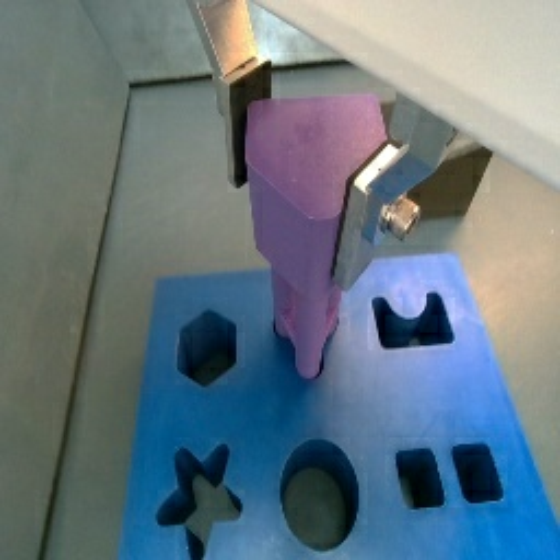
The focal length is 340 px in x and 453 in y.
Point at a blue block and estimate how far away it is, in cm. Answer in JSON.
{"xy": [471, 362], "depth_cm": 21.9}
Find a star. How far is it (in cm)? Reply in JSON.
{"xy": [202, 493], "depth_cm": 23.3}
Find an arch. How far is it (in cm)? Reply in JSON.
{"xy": [410, 324], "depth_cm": 23.9}
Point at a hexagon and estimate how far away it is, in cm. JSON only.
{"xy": [202, 344], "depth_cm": 25.8}
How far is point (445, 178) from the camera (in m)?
0.306
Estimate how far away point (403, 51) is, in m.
0.067
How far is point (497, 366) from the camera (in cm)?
21.7
